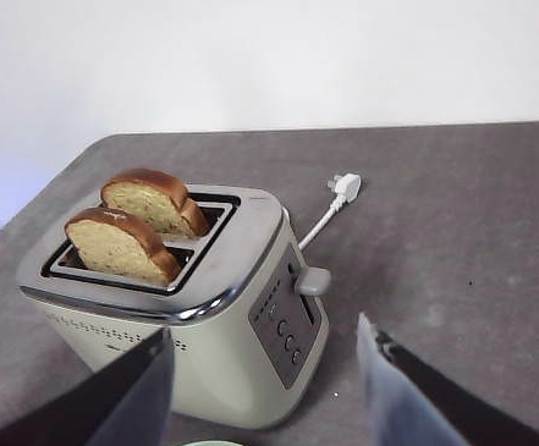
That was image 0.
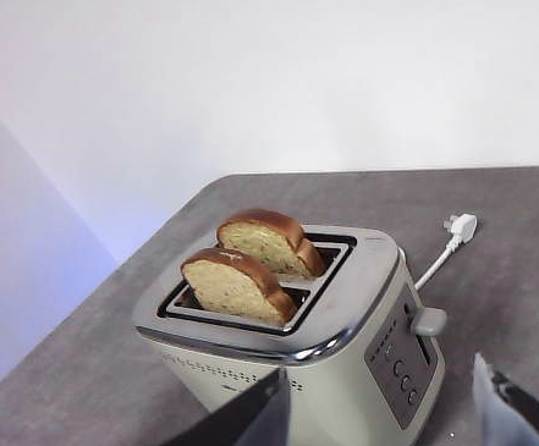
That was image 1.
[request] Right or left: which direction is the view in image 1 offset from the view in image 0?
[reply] Left
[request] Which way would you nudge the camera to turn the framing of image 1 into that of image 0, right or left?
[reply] Right
